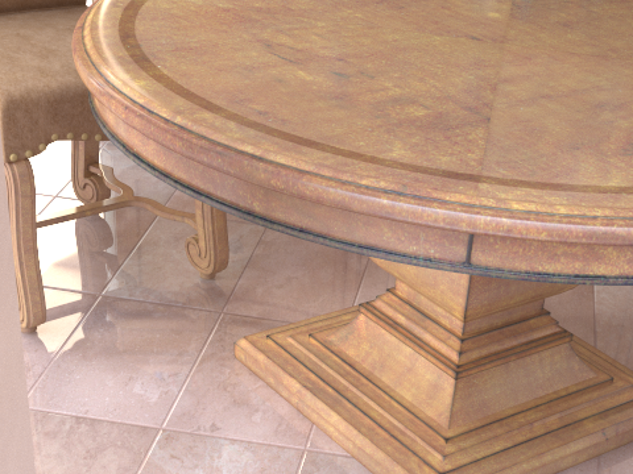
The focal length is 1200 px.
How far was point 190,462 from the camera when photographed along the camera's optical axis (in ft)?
7.43

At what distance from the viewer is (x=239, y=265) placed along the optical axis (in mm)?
3046

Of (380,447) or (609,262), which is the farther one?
(380,447)

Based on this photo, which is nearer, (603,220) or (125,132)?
(603,220)

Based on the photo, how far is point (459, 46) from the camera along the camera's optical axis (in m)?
2.21

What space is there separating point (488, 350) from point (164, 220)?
3.92 feet

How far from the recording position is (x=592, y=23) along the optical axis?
2430 mm

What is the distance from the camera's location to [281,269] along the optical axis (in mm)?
3041

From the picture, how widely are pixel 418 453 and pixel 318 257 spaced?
3.22 ft

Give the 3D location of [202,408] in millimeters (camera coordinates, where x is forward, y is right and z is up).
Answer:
(2441, -234, -350)

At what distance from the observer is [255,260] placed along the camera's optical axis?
3.08 m

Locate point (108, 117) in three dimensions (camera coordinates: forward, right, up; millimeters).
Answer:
(2010, -329, 182)

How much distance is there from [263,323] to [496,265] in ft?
3.99

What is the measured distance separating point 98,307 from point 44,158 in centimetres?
91

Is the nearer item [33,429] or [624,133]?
[624,133]

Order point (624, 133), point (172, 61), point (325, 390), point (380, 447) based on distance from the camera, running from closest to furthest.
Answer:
point (624, 133) < point (172, 61) < point (380, 447) < point (325, 390)

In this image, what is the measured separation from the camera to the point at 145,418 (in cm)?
240

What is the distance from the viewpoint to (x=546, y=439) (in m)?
2.31

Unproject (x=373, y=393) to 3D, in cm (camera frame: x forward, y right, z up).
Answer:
(239, 11, -31)

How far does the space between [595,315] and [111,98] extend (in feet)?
4.85

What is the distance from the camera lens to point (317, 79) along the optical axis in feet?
6.53

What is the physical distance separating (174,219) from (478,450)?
1075 millimetres

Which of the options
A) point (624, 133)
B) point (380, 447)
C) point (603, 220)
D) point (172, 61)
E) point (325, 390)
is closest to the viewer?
point (603, 220)
